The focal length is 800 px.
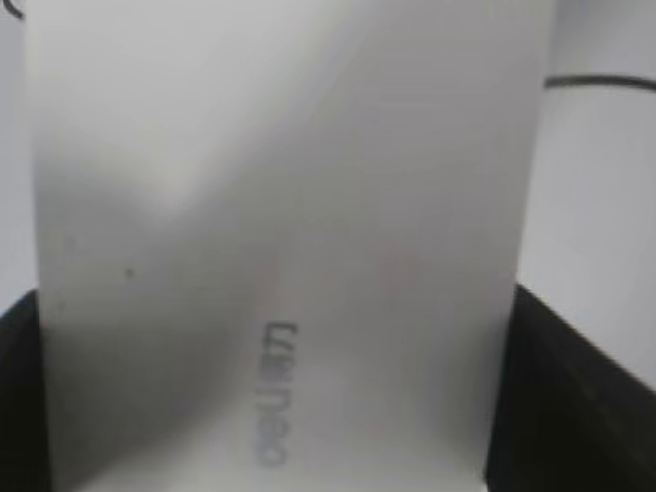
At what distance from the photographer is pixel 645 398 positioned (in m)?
0.091

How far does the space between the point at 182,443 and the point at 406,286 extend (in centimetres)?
3.7

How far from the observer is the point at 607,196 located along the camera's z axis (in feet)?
0.757

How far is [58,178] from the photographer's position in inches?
3.81

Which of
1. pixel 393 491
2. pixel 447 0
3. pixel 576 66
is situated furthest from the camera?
pixel 576 66

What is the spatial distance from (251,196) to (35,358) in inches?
1.31

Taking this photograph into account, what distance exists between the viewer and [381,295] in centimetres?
10.4

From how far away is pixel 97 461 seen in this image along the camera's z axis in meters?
0.110

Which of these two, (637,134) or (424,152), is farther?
(637,134)

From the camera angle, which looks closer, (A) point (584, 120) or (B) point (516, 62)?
(B) point (516, 62)

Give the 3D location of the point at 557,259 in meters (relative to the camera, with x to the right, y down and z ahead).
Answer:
(0.066, 0.003, 0.237)

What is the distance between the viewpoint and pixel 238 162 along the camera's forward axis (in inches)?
3.82

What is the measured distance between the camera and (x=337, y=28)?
9.3 cm

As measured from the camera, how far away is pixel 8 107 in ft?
0.752

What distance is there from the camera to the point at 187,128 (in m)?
0.095

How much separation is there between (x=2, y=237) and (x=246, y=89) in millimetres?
174

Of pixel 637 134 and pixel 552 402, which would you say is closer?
pixel 552 402

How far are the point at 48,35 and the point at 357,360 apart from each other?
0.056 metres

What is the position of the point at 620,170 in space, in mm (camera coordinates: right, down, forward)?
(81, -21, 228)

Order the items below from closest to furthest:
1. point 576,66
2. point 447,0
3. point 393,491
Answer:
point 447,0 → point 393,491 → point 576,66

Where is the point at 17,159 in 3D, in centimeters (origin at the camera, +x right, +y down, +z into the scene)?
(-9.3, -2.6, 23.4)

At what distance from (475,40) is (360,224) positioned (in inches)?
1.03

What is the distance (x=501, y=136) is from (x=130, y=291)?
0.165ft
